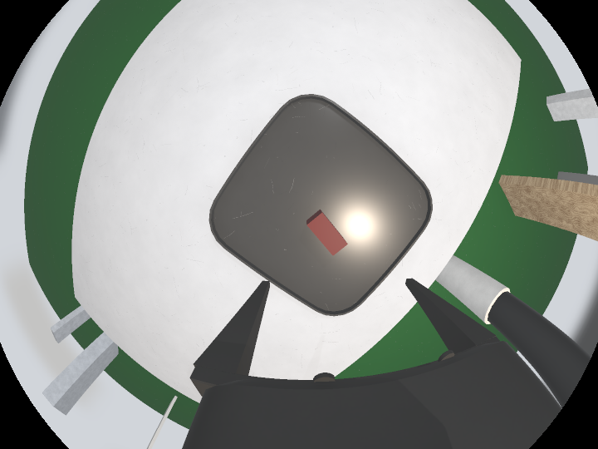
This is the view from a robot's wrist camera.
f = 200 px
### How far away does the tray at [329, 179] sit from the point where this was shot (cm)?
The tray at [329, 179] sits about 21.9 centimeters away.

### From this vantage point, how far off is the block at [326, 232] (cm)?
20.5 centimeters, roughly.

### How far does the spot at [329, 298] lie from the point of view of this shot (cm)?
I'd say 25.0 centimeters.

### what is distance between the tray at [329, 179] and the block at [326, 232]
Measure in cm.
6.1 centimeters or so.

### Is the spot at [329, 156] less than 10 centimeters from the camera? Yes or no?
No.

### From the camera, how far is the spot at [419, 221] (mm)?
226 millimeters.

